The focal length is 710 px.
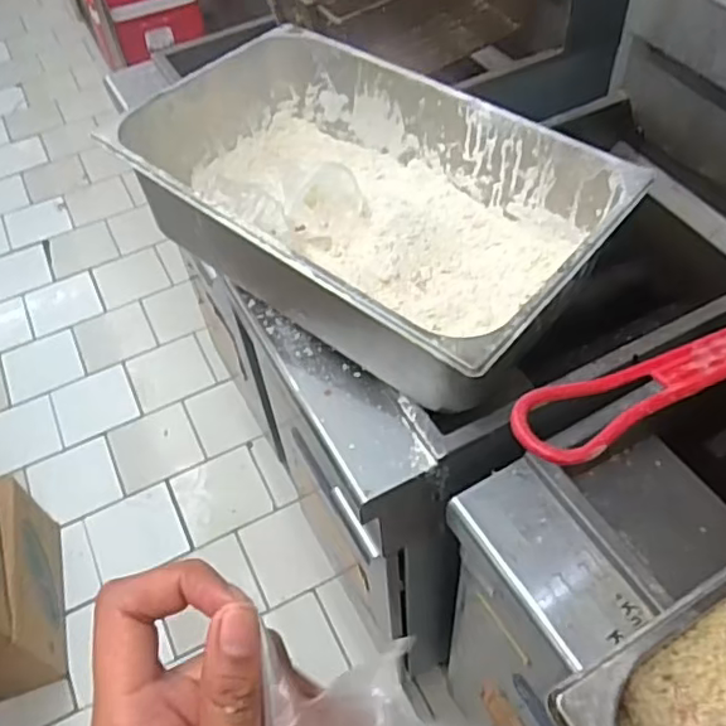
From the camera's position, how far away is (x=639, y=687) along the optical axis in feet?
1.393

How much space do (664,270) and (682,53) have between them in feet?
1.057

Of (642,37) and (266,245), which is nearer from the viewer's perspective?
(266,245)

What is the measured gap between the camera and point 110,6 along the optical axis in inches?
73.17

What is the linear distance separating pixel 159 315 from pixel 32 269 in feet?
1.398

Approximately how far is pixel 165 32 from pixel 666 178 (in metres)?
1.467

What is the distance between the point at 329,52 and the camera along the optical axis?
0.868 m

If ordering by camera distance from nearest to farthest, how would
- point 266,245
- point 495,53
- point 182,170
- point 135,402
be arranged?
point 266,245 → point 182,170 → point 495,53 → point 135,402

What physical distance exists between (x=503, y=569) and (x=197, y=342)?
1.340m

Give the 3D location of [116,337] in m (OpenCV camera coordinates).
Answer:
(-0.645, -0.068, 1.870)

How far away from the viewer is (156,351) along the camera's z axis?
182.7 cm

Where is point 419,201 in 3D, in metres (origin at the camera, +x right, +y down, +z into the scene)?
(0.067, -0.194, 0.856)

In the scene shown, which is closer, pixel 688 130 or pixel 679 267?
pixel 688 130

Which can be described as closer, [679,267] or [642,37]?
[642,37]

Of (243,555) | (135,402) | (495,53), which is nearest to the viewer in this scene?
(495,53)

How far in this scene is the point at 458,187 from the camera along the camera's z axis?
86.1cm

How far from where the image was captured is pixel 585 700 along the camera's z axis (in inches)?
15.79

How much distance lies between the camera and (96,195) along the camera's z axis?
2.167 meters

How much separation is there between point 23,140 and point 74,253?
556mm

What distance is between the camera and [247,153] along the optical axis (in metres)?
0.925

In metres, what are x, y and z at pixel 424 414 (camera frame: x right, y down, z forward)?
(0.060, 0.050, 0.703)

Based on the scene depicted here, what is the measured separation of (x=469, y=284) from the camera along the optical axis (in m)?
0.795

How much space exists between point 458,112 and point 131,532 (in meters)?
1.167
